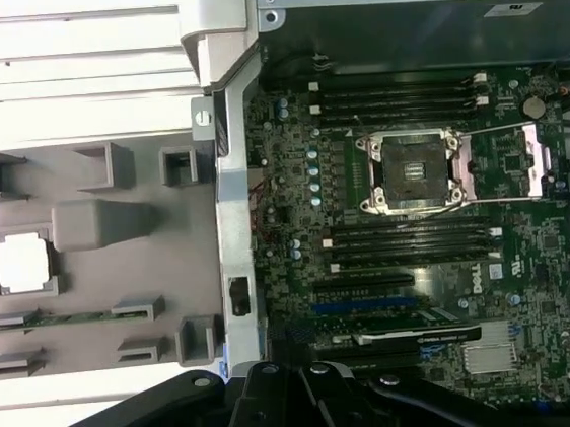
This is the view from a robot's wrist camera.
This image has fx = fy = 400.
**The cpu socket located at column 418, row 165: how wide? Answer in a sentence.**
The real-world width of the cpu socket located at column 418, row 165 is close to 84 mm.

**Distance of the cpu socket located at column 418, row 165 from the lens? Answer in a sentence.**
From where the picture was taken, the cpu socket located at column 418, row 165 is about 359 mm away.

